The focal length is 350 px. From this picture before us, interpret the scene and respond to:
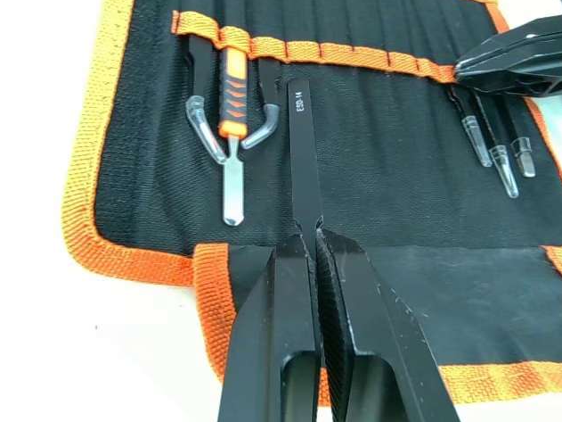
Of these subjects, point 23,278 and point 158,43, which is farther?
point 158,43

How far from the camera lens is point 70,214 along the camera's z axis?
115mm

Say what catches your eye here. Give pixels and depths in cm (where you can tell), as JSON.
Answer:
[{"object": "single black tweezer", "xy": [301, 147], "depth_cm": 13.5}, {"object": "clear tip cap", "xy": [199, 116]}]

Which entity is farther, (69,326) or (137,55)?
(137,55)

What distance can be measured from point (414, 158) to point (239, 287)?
101 mm

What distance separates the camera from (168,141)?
13.1 centimetres

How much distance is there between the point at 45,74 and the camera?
0.134 metres

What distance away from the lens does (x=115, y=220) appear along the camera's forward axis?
0.117 meters

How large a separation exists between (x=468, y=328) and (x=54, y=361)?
14.2 centimetres

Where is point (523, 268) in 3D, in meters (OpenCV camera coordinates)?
(0.108, 0.025, 0.154)

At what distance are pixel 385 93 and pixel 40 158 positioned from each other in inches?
5.87

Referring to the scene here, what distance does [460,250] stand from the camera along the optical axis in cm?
15.0

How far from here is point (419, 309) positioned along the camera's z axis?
131 mm

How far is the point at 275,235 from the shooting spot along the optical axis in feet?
0.420

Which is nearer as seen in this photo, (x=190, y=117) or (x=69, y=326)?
(x=69, y=326)

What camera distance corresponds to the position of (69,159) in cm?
12.4

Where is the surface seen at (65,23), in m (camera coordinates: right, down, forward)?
(-0.091, -0.078, 0.145)

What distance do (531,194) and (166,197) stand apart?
0.564ft
